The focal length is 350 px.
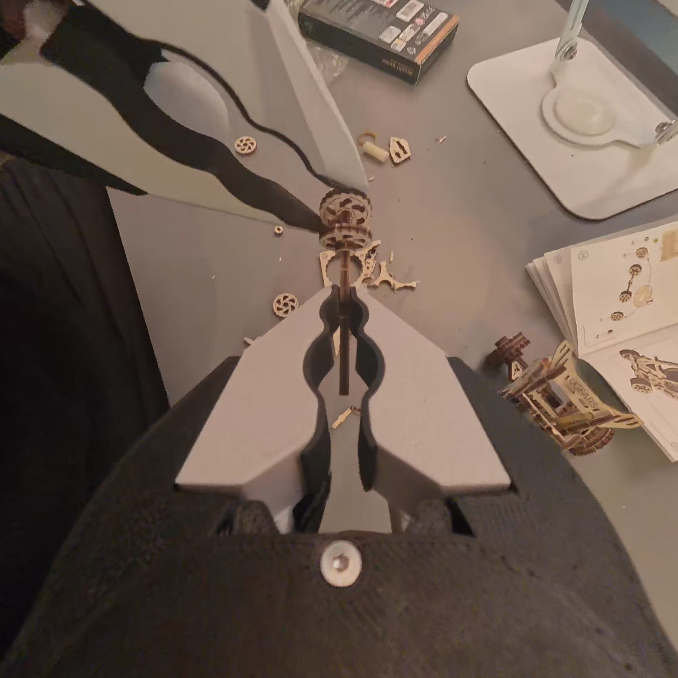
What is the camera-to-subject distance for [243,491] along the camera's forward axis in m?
0.06

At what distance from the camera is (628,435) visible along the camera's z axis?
0.858ft

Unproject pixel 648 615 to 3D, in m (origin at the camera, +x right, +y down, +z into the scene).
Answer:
(0.043, 0.038, 0.049)

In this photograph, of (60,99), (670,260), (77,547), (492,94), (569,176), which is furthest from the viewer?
(492,94)

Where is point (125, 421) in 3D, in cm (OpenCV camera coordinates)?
(-15.0, 5.8, 25.0)

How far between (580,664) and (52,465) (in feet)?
0.69

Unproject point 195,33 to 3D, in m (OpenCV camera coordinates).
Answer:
(-0.034, -0.072, 0.079)

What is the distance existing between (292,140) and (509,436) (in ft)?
0.33

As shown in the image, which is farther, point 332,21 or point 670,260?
point 332,21

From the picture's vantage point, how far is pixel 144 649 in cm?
4.4

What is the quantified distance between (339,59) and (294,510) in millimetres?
448

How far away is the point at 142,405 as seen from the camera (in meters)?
0.27

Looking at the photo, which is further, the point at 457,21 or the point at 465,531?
the point at 457,21

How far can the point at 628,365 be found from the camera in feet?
0.86

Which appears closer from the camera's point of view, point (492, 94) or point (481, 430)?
point (481, 430)

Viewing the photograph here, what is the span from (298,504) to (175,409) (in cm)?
19.3

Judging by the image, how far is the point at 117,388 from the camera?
0.840 ft

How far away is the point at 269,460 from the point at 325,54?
457 millimetres

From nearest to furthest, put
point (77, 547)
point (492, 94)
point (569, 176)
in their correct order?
1. point (77, 547)
2. point (569, 176)
3. point (492, 94)

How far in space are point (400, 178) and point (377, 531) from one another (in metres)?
0.30

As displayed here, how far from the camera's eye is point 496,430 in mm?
75

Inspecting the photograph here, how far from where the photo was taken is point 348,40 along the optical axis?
36.8 centimetres

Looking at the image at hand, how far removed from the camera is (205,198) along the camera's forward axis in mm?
119
